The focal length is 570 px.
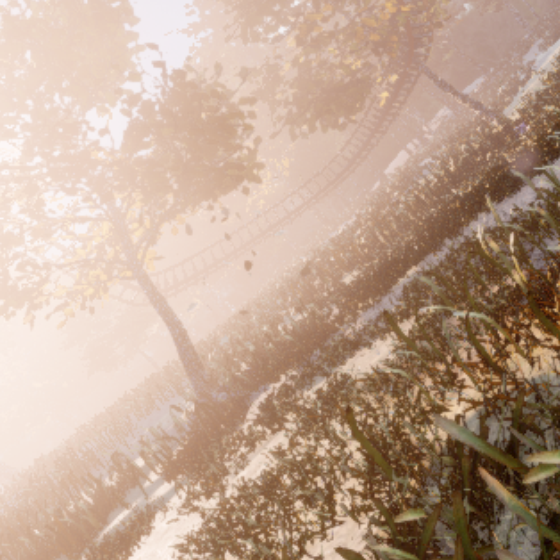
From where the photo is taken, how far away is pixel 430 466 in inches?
218

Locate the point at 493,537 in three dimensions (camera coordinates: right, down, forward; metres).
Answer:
(1.47, 1.71, 4.04)

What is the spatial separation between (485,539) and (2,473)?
5878 cm

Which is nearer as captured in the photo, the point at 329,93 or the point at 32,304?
the point at 32,304

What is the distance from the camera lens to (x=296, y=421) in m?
10.7

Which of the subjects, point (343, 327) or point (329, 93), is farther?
point (329, 93)

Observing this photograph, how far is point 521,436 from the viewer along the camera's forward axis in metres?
3.94

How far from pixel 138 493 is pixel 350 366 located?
818cm

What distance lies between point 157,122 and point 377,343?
34.3ft

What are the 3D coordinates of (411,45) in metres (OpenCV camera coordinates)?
(7.70, -13.91, 31.28)

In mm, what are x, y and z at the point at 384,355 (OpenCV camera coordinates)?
(1913, 1288, 10401)

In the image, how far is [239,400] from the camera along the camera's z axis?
56.5ft

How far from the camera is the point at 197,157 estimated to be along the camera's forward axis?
18575mm

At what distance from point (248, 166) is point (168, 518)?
46.8 feet

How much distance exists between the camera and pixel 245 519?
855 cm

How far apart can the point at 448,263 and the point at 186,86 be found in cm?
1019

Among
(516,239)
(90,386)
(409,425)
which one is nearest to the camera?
(409,425)

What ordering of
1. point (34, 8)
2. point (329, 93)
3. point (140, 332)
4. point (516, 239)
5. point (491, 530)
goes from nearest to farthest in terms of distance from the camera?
point (491, 530)
point (516, 239)
point (34, 8)
point (329, 93)
point (140, 332)

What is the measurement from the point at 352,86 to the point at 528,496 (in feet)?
99.6

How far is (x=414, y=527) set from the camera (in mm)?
4579

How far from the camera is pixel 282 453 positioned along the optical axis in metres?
10.1

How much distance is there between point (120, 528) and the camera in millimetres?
15148
